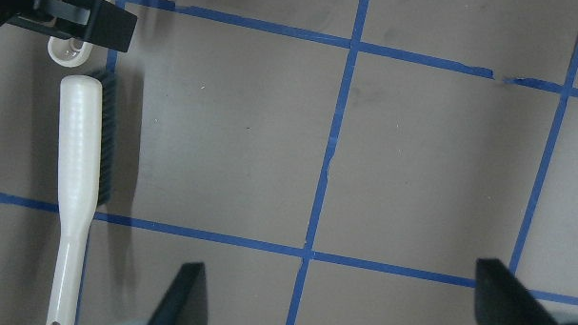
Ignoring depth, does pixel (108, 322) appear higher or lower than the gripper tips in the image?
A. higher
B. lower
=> B
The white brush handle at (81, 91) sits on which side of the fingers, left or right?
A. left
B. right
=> A
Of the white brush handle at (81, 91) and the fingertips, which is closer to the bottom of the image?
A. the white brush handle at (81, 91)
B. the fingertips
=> B
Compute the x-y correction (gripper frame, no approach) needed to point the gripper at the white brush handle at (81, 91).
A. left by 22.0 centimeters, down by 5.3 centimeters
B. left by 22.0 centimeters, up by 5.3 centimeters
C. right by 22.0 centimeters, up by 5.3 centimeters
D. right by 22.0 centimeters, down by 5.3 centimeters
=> B
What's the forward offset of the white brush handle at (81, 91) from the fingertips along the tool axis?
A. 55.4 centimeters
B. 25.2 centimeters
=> B
